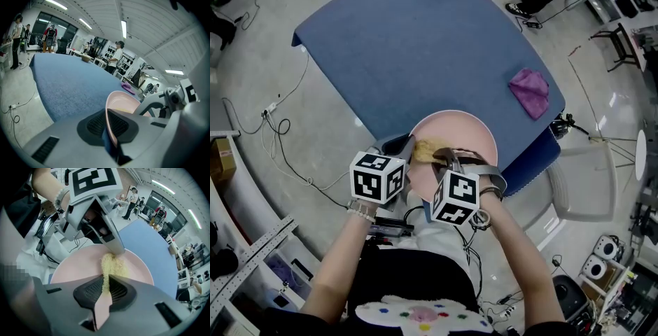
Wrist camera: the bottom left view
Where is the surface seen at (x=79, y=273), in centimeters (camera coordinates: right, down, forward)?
(-7.0, 5.9, 11.2)

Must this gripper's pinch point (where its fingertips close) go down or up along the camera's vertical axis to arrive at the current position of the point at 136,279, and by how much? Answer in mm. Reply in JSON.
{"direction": "down", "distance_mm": 31}

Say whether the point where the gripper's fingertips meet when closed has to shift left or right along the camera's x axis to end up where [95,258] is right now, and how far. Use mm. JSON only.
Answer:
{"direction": "left", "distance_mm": 22}

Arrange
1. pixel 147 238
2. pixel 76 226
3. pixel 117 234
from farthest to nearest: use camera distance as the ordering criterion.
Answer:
pixel 147 238 → pixel 117 234 → pixel 76 226

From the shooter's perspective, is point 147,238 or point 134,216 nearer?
point 147,238

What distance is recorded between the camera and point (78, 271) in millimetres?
111

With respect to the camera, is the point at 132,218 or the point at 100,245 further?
the point at 132,218

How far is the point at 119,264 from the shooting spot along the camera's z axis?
127 mm

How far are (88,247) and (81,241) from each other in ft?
3.615

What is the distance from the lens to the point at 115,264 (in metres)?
0.127

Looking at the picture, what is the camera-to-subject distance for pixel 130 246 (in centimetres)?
18.5

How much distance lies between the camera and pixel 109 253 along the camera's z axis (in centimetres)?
13.5

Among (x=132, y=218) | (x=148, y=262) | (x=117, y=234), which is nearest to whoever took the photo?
(x=117, y=234)

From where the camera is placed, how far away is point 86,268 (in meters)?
0.120

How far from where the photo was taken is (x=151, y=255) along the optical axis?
0.184 m

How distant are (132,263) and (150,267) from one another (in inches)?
4.24

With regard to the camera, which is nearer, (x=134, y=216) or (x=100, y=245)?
(x=100, y=245)

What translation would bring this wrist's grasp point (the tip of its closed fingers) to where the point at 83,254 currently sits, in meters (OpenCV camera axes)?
(-0.049, -0.044, 0.007)

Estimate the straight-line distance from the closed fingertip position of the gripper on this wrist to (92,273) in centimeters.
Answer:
3.6

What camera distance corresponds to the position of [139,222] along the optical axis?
355 mm

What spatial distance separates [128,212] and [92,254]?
114.48 inches

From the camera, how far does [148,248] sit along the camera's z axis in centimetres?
20.3

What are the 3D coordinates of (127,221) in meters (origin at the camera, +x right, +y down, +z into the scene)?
(0.991, -1.345, 2.025)

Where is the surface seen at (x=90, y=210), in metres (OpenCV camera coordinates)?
(-0.024, -0.061, 0.061)

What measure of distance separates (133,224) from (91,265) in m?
0.353

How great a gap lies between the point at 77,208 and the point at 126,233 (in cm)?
22.6

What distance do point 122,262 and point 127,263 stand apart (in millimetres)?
19
